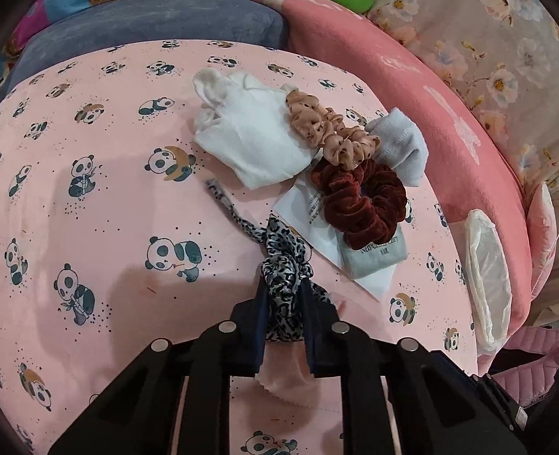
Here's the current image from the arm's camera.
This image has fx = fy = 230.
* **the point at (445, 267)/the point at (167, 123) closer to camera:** point at (167, 123)
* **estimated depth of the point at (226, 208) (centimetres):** 14
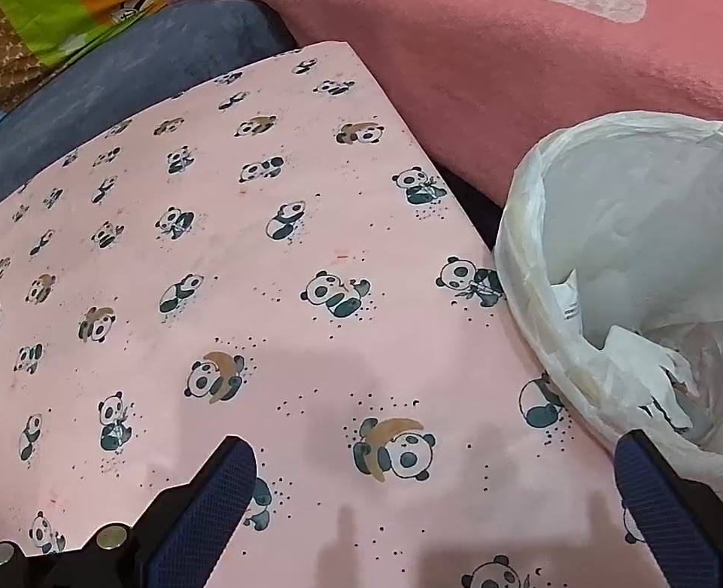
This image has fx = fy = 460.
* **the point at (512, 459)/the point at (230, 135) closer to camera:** point at (512, 459)
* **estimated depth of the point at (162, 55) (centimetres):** 63
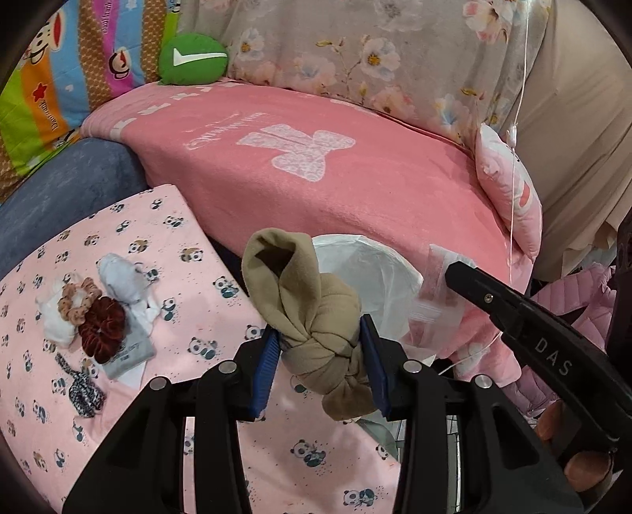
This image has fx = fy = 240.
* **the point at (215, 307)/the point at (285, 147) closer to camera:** point at (215, 307)
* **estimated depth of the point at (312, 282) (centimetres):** 10
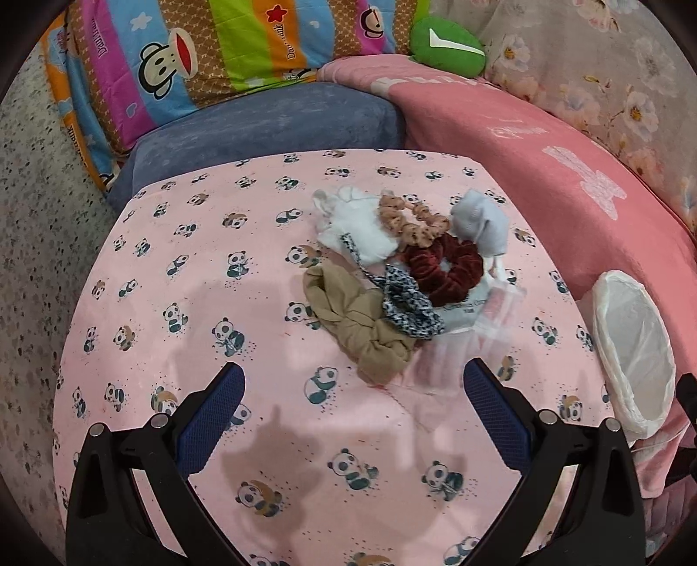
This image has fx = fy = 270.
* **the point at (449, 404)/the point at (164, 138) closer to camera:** point at (449, 404)
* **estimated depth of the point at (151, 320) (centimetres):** 22
